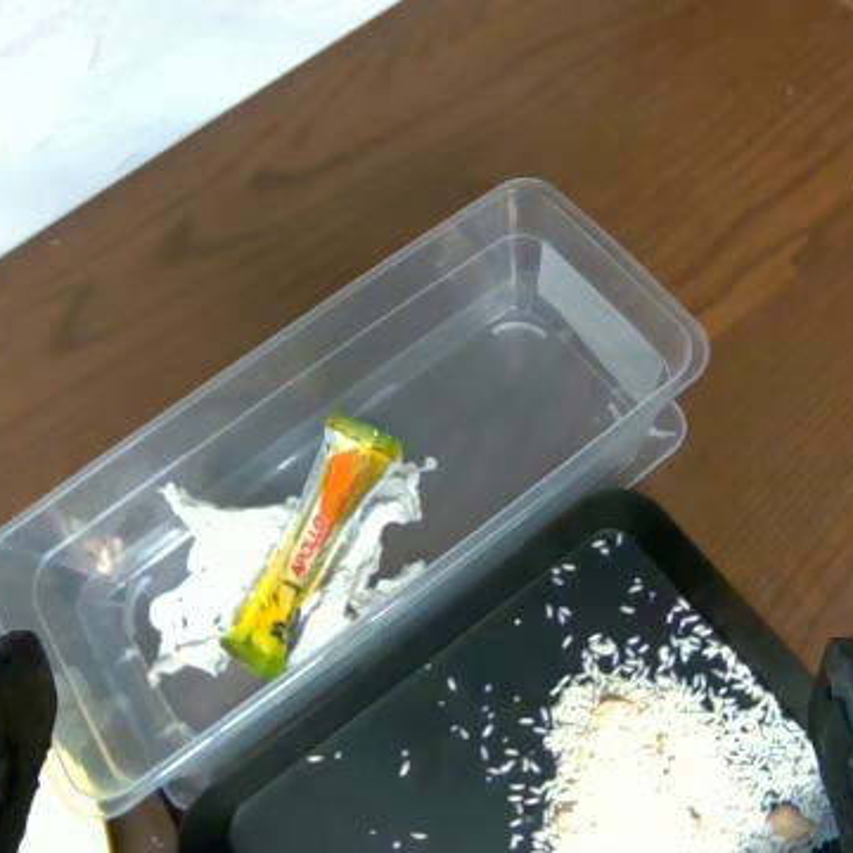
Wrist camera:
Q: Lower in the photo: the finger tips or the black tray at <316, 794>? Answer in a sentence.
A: In the photo, the black tray at <316, 794> appears lower than the finger tips.
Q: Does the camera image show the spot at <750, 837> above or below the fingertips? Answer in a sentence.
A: In the camera image, the spot at <750, 837> is below the fingertips.
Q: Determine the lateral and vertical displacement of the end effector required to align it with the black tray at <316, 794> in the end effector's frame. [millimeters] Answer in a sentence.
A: To line the gripper up with the black tray at <316, 794> in its own frame, it should move 53 millimeters to the left and 245 millimeters down.
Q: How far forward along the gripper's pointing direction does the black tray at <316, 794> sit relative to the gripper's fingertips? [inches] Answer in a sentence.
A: In the gripper's forward direction, the gap from the tips to the black tray at <316, 794> measures 7.5 inches.
